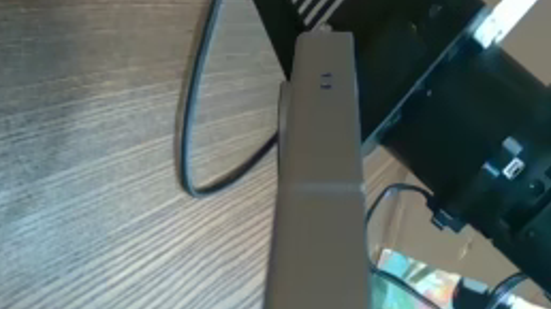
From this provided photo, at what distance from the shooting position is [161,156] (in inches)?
11.66

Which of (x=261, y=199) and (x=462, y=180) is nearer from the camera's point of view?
(x=462, y=180)

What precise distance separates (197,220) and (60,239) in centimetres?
11.1

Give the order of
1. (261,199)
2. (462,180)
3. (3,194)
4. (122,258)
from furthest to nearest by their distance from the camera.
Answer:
(261,199)
(122,258)
(462,180)
(3,194)

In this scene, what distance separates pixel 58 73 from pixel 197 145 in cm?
11.3

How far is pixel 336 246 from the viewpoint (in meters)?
0.080

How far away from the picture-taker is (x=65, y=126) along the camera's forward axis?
231mm

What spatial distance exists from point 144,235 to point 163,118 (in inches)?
2.20

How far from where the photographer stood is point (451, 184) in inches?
9.51

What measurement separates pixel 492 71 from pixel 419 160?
0.040 m

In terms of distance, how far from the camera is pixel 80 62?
0.742 feet

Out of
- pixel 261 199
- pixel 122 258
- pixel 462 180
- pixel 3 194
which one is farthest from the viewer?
pixel 261 199

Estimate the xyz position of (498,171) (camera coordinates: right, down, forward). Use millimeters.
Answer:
(76, 6, 231)

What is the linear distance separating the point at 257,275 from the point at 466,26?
301 mm

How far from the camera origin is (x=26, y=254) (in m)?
0.236

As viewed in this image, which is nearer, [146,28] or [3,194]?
[3,194]

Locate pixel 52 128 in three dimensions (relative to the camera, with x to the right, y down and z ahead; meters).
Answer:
(-0.071, -0.008, 0.226)

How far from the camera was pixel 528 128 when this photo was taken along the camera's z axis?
22.7cm

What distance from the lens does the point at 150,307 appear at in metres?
0.339

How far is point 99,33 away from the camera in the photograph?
0.754ft

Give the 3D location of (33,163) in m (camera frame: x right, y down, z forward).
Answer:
(-0.076, 0.003, 0.223)

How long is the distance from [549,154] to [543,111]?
0.049ft

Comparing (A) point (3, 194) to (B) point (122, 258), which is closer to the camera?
(A) point (3, 194)
